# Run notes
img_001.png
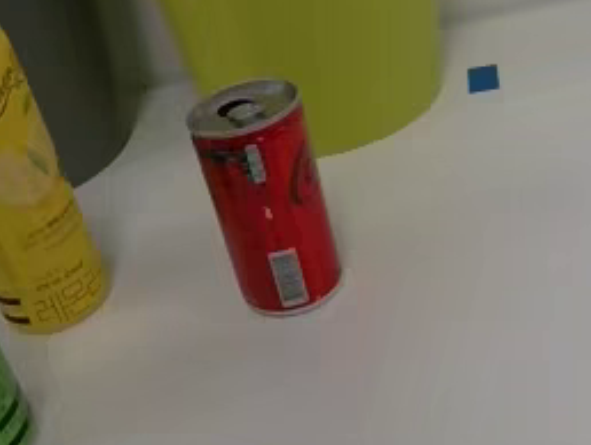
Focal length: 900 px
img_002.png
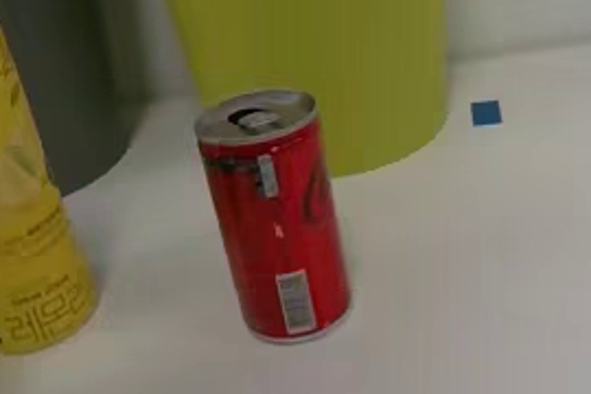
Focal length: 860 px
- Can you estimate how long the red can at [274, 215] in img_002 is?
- I'd guess 4.5 inches.
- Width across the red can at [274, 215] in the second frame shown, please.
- Just about 2.0 inches.
